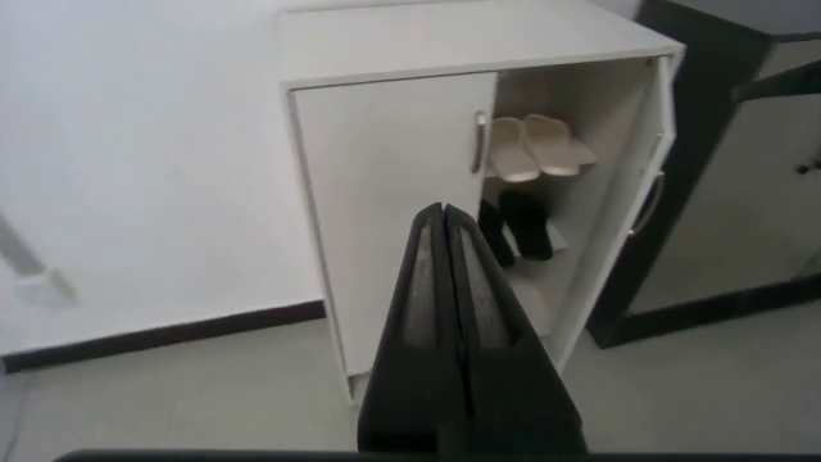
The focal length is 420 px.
width of the black slipper at pixel <522, 211>, in inches?
3.3
Compare the depth of the metal handle at pixel <480, 113> and the black slipper at pixel <522, 211>; which is closer to the camera?
metal handle
